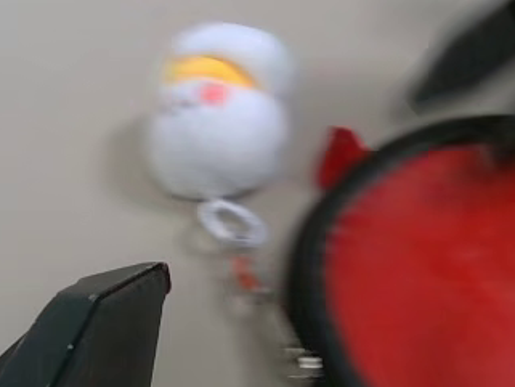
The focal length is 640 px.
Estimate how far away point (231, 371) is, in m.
0.19
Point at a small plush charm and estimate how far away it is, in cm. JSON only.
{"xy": [217, 132], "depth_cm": 20.5}
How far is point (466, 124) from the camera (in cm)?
24.3
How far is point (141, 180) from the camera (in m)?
0.25
